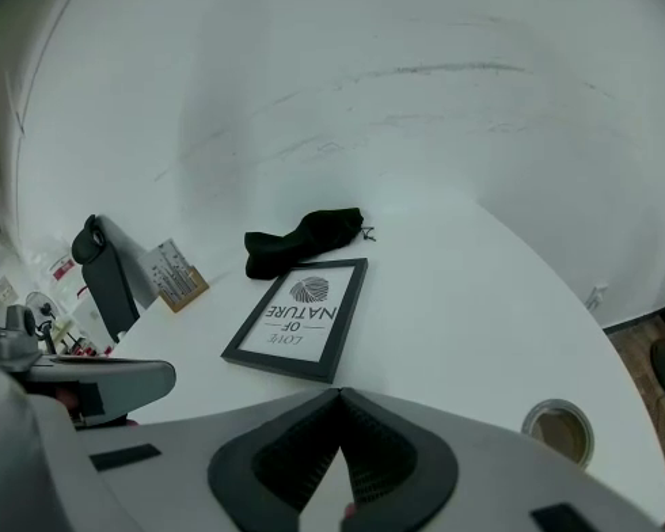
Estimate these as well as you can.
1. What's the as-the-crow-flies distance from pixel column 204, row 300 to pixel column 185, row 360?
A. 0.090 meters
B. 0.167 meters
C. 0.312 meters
B
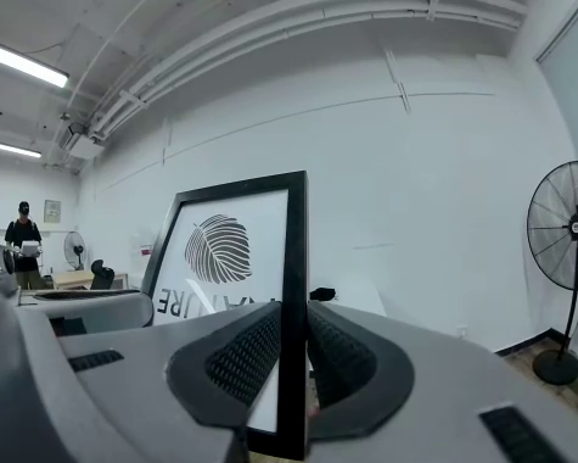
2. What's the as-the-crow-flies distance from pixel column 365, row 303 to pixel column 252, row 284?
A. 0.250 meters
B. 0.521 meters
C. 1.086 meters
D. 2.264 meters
C
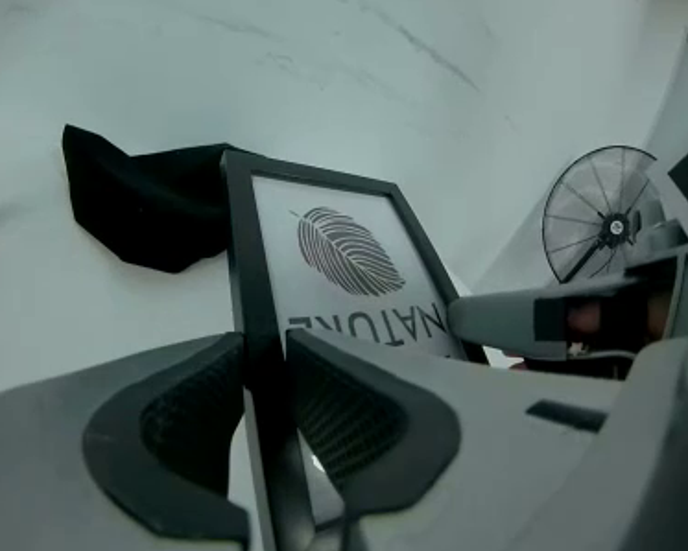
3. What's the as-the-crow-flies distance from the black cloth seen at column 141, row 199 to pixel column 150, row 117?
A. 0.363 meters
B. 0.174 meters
B
